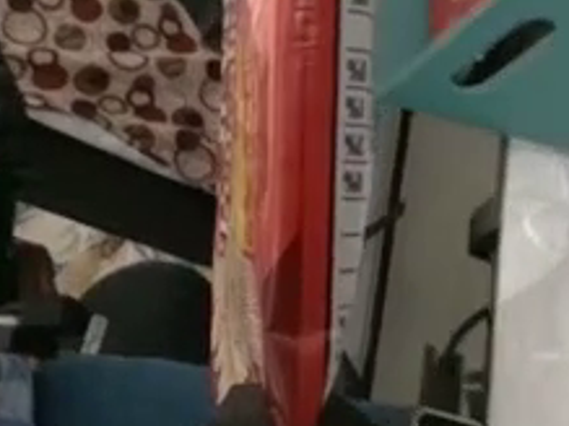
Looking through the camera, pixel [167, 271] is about 5.0 feet away.
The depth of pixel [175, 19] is 8.5 feet.
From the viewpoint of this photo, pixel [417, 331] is 7.0 feet away.
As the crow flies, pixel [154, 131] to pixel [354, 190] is 7.8 feet.
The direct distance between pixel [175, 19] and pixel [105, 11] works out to 0.7 feet.
